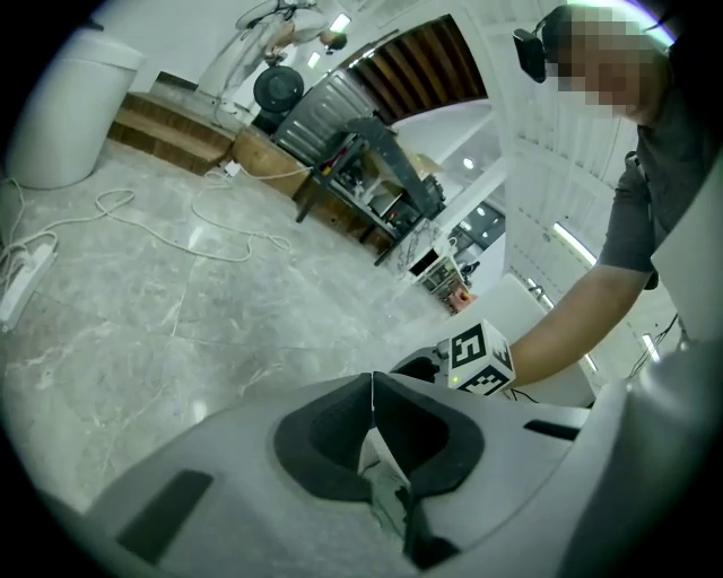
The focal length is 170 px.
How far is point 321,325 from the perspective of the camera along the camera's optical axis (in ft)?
2.100

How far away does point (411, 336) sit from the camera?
1.185 metres

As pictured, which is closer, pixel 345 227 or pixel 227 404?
pixel 227 404

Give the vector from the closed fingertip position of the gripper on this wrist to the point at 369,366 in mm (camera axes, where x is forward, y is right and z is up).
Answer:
(560, 8, -269)

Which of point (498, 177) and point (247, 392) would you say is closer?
point (247, 392)

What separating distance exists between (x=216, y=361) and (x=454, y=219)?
2.930 meters

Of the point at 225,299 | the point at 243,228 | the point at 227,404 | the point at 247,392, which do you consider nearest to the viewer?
the point at 227,404

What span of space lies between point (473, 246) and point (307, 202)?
7189mm

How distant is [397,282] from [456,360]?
1827 mm

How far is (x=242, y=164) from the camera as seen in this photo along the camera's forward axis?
3.186 feet

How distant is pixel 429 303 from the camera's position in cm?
271.9

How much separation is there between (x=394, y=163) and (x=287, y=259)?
968 millimetres

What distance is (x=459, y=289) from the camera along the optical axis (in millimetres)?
3999

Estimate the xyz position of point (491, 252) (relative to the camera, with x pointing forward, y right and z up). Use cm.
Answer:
(555.5, 477.2, 138.2)

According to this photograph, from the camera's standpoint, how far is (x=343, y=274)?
1088mm

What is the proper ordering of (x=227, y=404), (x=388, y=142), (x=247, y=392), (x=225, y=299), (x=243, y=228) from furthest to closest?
(x=388, y=142) > (x=243, y=228) > (x=225, y=299) > (x=247, y=392) > (x=227, y=404)

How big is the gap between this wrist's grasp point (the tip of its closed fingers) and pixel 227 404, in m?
0.385

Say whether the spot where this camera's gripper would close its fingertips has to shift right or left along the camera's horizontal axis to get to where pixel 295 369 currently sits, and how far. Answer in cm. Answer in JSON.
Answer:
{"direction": "left", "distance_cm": 21.0}

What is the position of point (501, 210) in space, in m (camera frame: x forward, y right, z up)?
(5.578, 5.539, 3.218)

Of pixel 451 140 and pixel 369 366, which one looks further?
pixel 451 140

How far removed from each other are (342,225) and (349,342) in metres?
1.441

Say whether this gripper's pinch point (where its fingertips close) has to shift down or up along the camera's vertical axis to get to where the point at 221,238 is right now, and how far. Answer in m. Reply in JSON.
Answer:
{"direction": "up", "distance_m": 0.243}

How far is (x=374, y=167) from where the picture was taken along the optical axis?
131.2 centimetres

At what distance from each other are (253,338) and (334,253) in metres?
0.901

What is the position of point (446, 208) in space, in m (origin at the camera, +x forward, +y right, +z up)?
(2.379, 1.260, 1.258)

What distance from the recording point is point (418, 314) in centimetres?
172.9

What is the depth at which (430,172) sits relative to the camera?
160.6 cm
